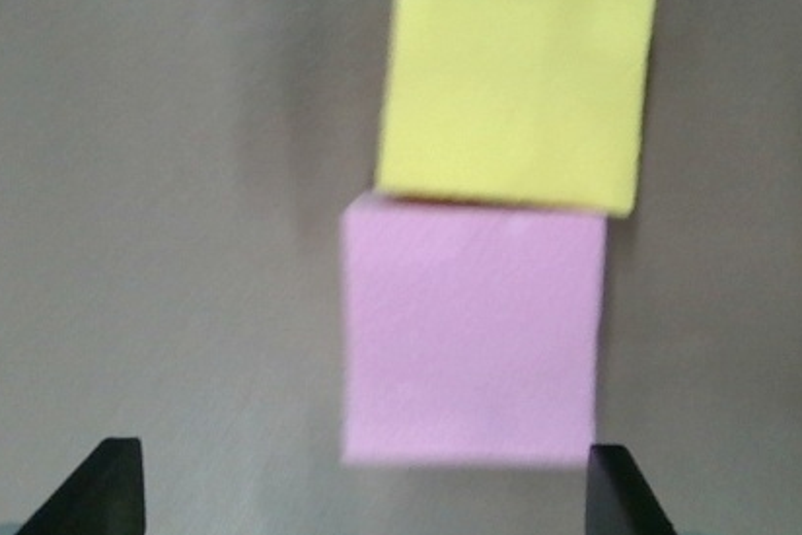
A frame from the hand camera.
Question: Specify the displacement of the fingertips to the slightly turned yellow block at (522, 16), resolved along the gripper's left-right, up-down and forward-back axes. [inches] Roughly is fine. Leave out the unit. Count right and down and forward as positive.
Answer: 1, -4, 1

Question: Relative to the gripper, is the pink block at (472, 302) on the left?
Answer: No

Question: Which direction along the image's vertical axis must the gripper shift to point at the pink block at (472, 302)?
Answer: up

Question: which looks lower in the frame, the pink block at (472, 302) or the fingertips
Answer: The fingertips

